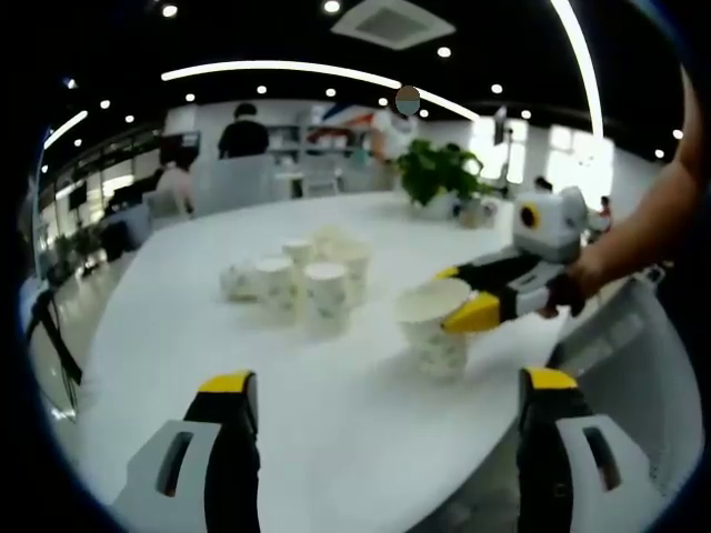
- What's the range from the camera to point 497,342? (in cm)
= 28.6
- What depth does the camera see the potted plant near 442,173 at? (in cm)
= 73.9
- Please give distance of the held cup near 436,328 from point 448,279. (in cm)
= 6.3
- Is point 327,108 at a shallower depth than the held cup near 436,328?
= no
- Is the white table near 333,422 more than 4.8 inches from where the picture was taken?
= yes
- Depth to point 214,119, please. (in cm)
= 313.0
